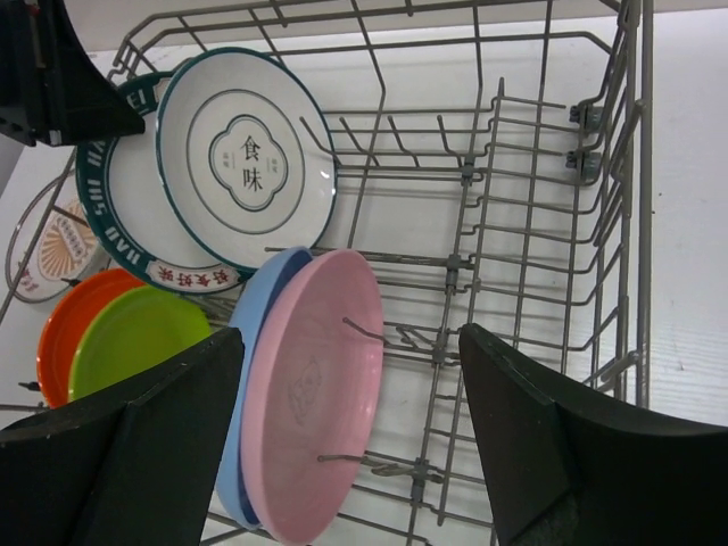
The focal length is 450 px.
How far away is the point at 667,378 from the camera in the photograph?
0.36 m

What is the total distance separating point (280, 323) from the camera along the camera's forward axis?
226mm

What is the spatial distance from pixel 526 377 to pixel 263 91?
1.287 ft

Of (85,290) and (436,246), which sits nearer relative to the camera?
(85,290)

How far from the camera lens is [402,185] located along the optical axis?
0.49m

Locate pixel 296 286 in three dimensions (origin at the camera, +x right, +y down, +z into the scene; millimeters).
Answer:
(-38, 5, 243)

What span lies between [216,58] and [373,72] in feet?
0.78

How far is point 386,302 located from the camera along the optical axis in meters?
0.45

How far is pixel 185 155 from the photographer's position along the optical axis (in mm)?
356

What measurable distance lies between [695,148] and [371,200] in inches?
12.32

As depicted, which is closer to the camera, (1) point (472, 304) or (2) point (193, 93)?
(2) point (193, 93)

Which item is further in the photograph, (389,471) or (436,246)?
(436,246)

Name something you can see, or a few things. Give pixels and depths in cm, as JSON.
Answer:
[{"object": "pink plate", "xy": [308, 411], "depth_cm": 30.1}]

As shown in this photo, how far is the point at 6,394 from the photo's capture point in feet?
1.82

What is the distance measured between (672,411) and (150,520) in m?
0.40

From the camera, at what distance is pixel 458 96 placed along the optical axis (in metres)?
0.50

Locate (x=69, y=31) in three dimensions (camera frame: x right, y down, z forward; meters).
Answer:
(-0.196, -0.162, 0.294)

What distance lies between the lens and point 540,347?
15.62 inches
